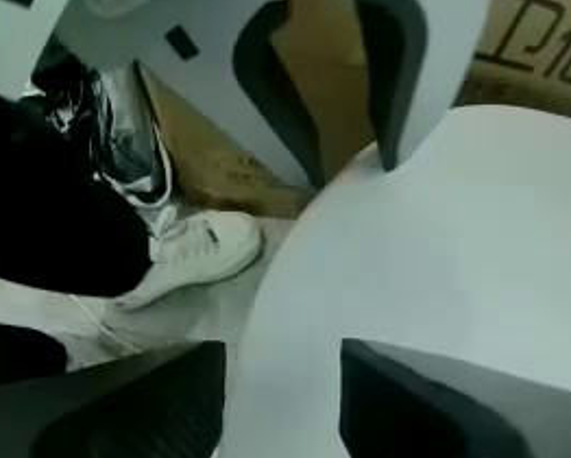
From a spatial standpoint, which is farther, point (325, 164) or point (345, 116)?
point (325, 164)

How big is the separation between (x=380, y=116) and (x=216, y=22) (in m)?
0.072

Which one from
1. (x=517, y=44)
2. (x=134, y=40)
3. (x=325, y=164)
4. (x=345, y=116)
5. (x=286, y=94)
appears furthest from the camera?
(x=325, y=164)

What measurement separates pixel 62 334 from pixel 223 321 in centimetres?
26.5

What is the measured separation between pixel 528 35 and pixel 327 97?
0.636ft

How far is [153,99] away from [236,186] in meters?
0.180

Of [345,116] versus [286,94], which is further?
[345,116]

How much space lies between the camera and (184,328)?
49.4cm

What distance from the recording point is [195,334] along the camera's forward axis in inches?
19.36

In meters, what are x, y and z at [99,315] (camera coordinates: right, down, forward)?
(-0.296, 0.143, 0.488)

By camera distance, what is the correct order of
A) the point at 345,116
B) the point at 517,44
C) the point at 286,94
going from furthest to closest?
the point at 345,116
the point at 517,44
the point at 286,94

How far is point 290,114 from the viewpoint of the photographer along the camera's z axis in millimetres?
121

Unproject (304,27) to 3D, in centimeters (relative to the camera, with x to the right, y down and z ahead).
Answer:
(1.5, -16.5, 23.7)

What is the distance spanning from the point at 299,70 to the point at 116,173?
327 millimetres

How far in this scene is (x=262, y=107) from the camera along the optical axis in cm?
11.1

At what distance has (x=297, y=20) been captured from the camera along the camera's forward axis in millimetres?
233

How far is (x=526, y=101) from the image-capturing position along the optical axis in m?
0.274

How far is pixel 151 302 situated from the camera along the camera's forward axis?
1.610 ft

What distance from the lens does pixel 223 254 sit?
1.594ft

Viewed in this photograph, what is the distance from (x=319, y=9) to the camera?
22.2 centimetres

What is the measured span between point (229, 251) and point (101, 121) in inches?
10.32

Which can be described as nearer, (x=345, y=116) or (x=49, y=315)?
(x=345, y=116)

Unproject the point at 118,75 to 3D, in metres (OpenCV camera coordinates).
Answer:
(-0.196, -0.174, 0.332)
